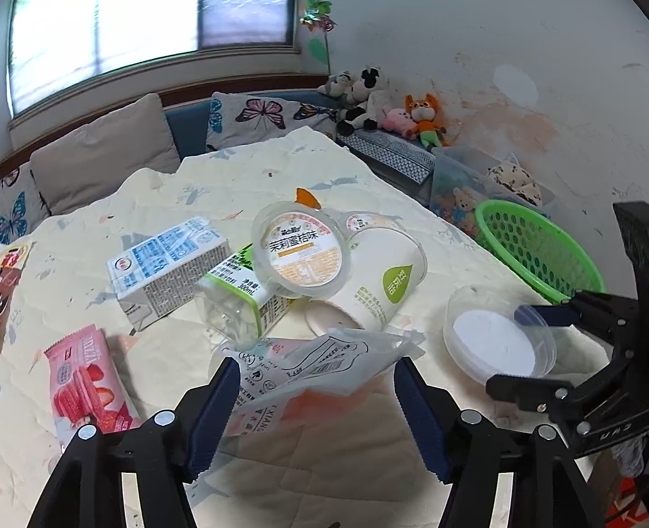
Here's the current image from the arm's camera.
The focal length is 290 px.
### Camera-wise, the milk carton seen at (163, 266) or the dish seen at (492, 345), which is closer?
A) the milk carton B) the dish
B

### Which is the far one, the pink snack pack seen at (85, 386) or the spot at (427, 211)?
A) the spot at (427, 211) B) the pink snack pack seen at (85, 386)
A

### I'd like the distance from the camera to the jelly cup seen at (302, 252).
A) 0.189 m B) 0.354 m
A

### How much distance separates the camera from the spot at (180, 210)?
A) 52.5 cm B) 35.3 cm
B

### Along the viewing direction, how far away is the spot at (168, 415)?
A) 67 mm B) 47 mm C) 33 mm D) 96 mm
A

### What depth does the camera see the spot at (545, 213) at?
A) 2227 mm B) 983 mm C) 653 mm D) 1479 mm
C

